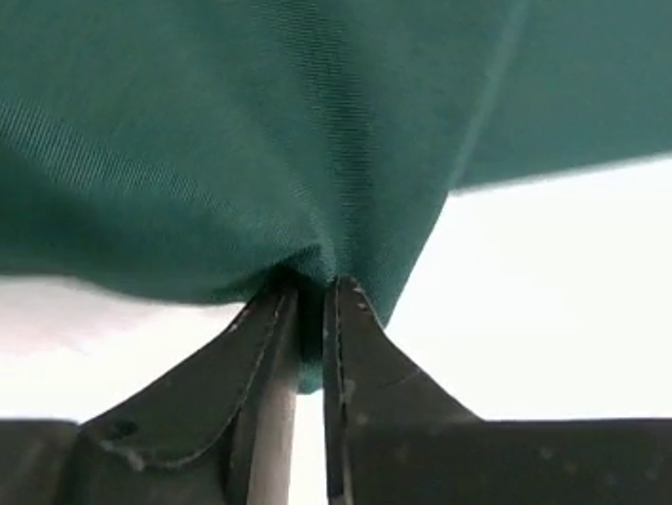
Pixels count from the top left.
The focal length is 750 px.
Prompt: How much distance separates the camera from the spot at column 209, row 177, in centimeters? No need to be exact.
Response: That's 15 cm.

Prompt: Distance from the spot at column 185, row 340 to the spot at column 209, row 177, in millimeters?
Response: Roughly 38 mm.

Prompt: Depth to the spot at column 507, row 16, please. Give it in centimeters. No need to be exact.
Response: 19 cm.

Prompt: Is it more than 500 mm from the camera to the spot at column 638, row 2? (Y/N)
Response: N

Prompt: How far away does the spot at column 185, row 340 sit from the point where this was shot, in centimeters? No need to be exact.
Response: I'd say 16 cm.

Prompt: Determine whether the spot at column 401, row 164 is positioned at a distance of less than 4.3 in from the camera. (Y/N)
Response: N

